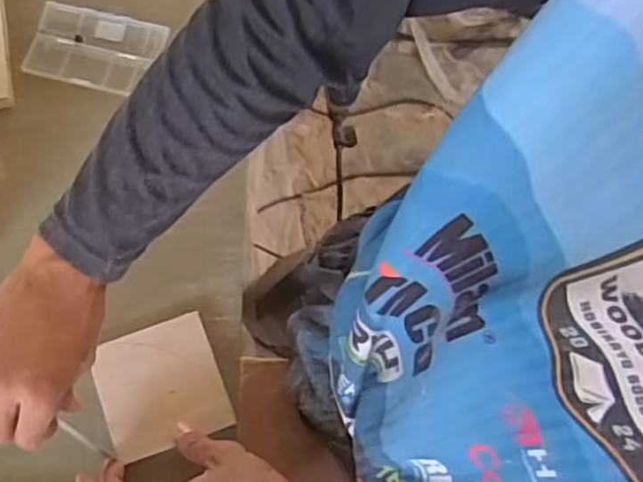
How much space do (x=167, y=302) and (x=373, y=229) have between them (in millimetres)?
202

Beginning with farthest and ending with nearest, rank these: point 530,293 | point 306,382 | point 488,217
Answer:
point 306,382 → point 488,217 → point 530,293

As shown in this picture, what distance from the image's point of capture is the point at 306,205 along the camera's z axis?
1.45 m

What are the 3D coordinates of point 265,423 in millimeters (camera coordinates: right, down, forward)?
(-48, 149, 555)

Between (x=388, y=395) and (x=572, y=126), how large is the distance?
0.706 feet

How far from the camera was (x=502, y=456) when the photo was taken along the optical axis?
387 millimetres

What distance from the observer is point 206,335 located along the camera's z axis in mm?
579

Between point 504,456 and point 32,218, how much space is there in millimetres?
443

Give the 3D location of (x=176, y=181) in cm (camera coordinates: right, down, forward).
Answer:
(-9.1, -3.6, 41.9)

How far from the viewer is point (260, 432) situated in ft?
1.81

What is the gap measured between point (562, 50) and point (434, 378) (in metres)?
0.19

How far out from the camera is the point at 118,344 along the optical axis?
561 millimetres

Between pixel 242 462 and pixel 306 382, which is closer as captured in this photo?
pixel 242 462

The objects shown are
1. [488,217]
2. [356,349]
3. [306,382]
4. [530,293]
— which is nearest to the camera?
[530,293]

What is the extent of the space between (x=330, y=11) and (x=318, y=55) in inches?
1.68

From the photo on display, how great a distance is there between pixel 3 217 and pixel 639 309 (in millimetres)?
520

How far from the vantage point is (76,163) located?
0.62 m

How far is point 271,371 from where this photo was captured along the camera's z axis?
57.4 centimetres

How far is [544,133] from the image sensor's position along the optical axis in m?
0.33

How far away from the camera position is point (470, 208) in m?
0.38

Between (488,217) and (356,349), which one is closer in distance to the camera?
(488,217)

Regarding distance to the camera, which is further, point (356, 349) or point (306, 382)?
point (306, 382)

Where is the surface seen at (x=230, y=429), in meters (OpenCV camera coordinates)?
(-0.076, 0.153, 0.549)
